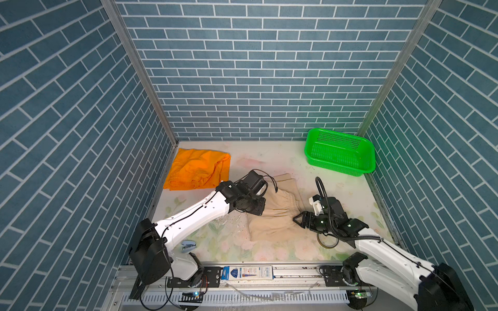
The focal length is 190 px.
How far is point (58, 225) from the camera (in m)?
0.545
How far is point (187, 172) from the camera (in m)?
1.040
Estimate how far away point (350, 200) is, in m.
0.986
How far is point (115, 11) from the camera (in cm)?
73.1
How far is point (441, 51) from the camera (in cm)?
70.0
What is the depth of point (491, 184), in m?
0.549
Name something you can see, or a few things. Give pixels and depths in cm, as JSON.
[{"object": "green plastic basket", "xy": [345, 154], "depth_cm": 118.0}, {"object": "white blue paper box", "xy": [228, 273], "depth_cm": 75.3}, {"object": "black folded tool", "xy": [137, 290], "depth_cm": 70.4}]
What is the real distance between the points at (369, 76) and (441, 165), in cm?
51.8
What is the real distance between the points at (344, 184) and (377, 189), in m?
0.201
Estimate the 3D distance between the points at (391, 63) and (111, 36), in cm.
122.4
